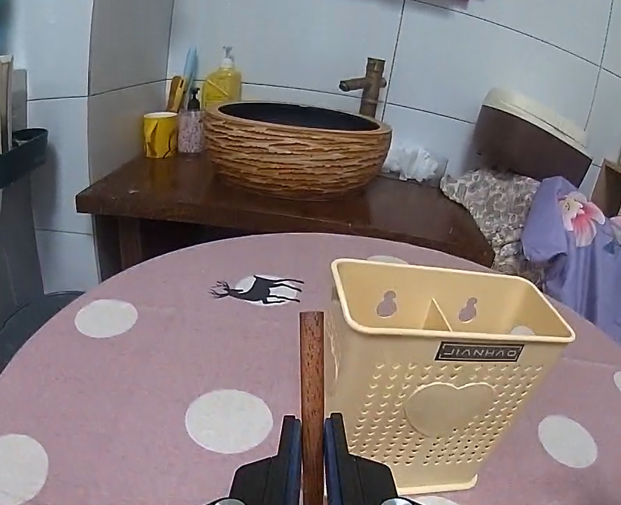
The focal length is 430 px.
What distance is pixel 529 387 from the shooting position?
230 millimetres

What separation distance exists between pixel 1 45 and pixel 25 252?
0.474 m

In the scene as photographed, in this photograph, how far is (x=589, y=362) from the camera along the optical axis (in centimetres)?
45.5

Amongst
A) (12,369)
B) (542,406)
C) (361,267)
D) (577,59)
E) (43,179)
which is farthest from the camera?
(577,59)

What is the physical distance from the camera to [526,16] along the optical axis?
0.934m

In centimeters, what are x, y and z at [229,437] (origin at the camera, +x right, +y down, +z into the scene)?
(-6.4, 14.2, 30.7)

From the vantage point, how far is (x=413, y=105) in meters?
1.080

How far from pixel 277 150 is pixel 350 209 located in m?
0.180

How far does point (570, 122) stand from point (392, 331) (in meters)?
0.981

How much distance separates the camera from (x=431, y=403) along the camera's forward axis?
22.6 centimetres

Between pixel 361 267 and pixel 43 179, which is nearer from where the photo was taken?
pixel 361 267

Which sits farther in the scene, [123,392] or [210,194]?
[210,194]

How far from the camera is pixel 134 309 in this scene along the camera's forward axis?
0.440 metres

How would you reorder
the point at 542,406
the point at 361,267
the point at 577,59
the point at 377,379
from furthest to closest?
the point at 577,59 > the point at 542,406 > the point at 361,267 > the point at 377,379

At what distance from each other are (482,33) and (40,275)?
1.270m

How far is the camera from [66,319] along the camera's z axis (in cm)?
40.7

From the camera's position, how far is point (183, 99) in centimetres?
103.1

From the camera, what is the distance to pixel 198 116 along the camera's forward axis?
975 millimetres

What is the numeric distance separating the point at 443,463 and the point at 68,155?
85.1 centimetres

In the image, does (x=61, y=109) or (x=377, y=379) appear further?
(x=61, y=109)

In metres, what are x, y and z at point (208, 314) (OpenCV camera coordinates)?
(-0.111, 0.065, 0.450)

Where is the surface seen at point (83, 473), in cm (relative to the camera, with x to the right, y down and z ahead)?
(-16.8, 15.5, 25.1)

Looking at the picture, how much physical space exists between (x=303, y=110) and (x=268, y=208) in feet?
1.283
